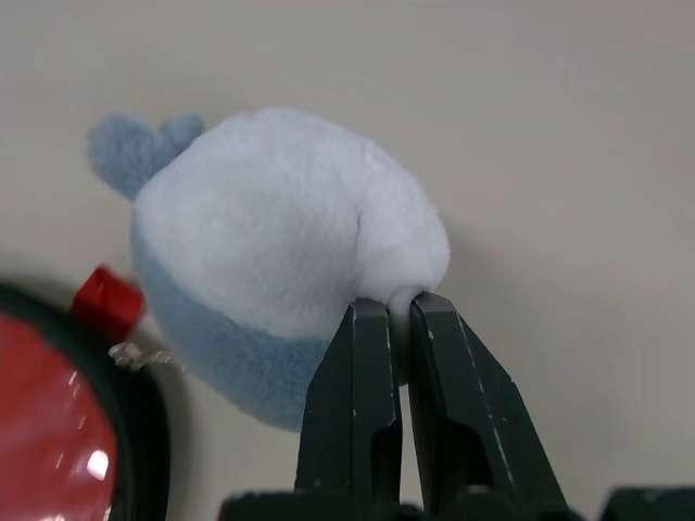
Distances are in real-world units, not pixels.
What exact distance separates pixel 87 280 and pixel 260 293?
0.354 ft

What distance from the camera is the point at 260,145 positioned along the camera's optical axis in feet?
0.375

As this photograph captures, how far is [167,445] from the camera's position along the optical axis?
0.169 m

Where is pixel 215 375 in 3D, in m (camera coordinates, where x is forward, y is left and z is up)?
(0.114, 0.034, -0.031)

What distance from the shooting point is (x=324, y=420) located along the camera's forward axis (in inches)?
2.45

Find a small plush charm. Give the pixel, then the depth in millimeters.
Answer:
[282, 261], 102 millimeters

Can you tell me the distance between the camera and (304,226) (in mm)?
103

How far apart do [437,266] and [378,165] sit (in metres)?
0.031

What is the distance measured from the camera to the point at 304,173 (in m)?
0.109

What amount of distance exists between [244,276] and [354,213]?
0.030 metres

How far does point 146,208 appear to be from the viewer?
0.381ft

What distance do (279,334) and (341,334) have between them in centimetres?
2.9

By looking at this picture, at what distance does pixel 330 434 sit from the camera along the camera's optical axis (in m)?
0.060

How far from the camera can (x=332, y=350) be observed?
0.074 metres

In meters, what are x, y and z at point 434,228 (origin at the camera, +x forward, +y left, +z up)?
(0.106, -0.023, 0.008)

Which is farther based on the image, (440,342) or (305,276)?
(305,276)

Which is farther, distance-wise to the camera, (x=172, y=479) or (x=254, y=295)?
(x=172, y=479)

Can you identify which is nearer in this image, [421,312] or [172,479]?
[421,312]
